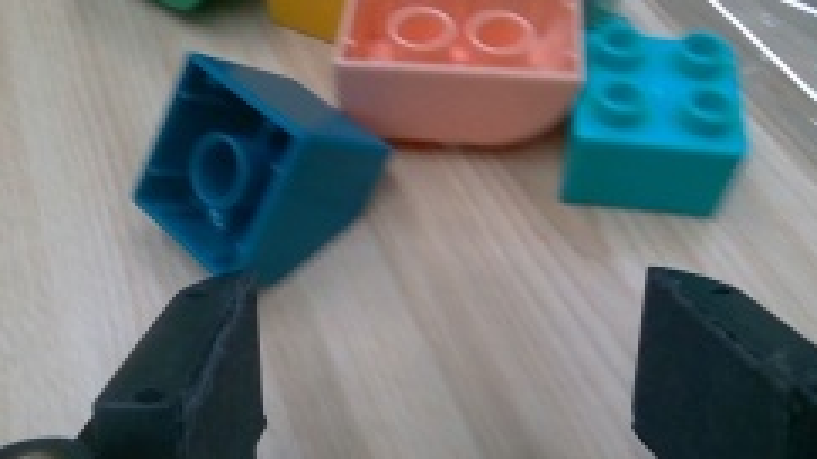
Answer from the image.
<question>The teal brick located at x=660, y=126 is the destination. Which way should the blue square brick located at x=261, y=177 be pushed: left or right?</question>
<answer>right</answer>
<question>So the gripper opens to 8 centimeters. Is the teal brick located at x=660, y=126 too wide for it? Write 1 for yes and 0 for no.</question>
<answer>0</answer>
